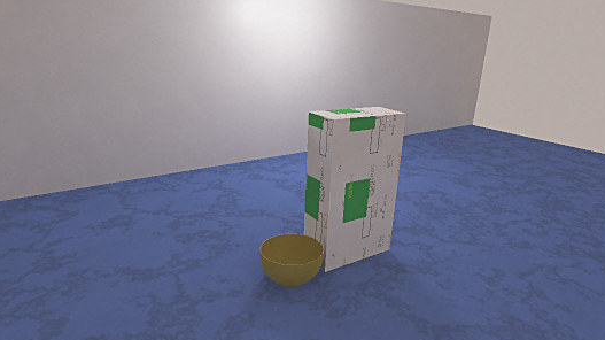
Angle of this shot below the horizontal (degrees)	18
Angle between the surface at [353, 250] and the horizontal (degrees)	90
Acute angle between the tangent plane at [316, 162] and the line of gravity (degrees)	0
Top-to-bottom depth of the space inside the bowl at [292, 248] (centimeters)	4.6
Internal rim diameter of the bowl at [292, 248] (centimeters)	9.0
